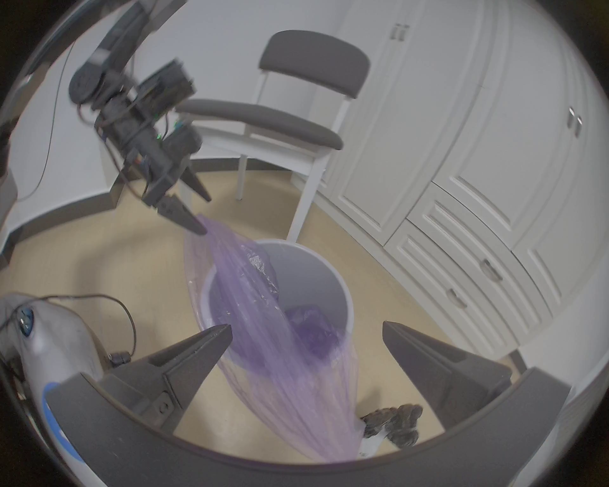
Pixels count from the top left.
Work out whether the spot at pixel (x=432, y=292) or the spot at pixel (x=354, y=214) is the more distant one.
The spot at pixel (x=354, y=214)

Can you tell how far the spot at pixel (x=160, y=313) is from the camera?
Around 31.6 cm

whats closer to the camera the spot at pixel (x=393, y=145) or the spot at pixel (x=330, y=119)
The spot at pixel (x=393, y=145)

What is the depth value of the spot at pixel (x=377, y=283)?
Around 67.3 cm

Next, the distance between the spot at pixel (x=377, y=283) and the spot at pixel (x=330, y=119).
Around 87.4 cm

